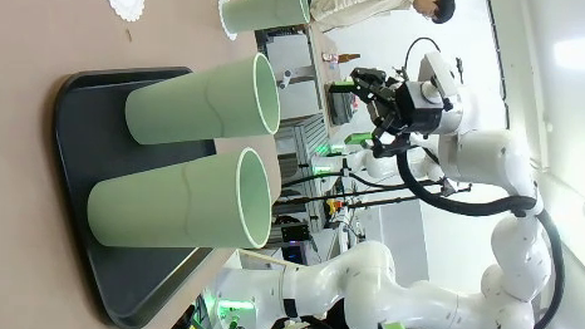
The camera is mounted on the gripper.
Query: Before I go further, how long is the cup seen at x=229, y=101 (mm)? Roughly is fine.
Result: 167 mm
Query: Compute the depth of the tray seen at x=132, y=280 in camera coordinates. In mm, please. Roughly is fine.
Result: 460 mm
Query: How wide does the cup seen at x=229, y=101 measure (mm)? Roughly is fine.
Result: 67 mm
